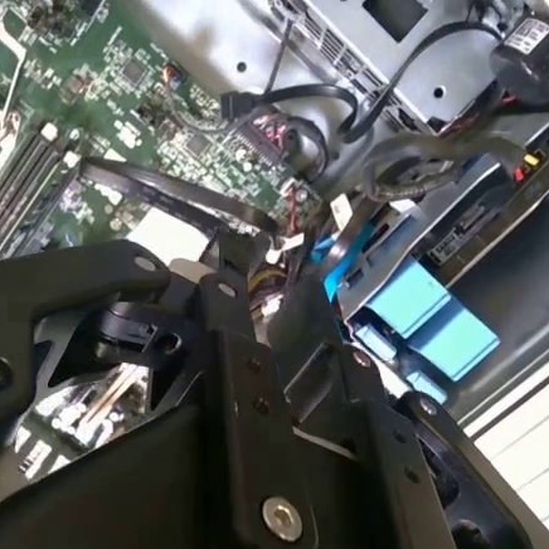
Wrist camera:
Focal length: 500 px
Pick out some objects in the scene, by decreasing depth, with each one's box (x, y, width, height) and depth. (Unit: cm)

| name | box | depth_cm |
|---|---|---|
| black cable | [280, 115, 50, 68] | 30.4 |
| black cable | [256, 84, 103, 49] | 29.6 |
| black cable | [342, 21, 159, 123] | 24.2 |
| black cable | [81, 157, 201, 80] | 20.0 |
| black cable | [361, 133, 165, 70] | 17.8 |

